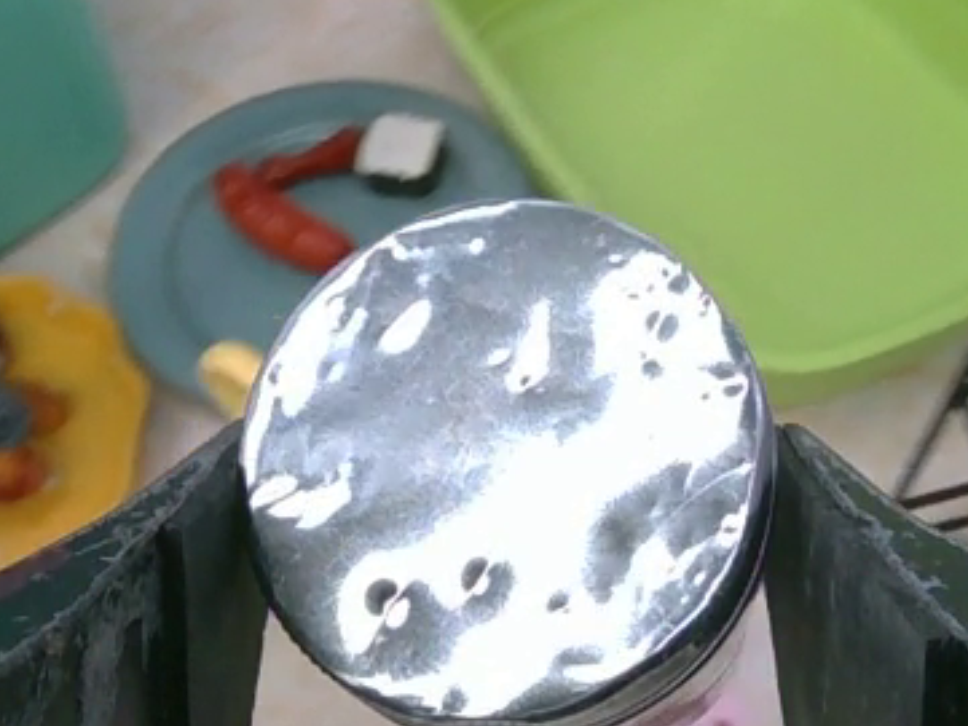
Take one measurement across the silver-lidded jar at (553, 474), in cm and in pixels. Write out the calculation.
True size ≈ 5.6 cm
Opposite edges: (245, 474), (770, 474)
Size in the image = 770 - 245 = 525 px
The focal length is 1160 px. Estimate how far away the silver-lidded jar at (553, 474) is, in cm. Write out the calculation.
Depth = focal length × true size / size in the image = 1160 × 5.6 / 525 = 12.4 cm
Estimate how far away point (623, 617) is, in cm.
11.6
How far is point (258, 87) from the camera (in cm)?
68.6
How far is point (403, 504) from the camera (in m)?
0.123
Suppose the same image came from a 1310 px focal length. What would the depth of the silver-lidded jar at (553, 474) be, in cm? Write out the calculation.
Depth = focal length × true size / size in the image = 1310 × 5.6 / 525 = 14.0 cm
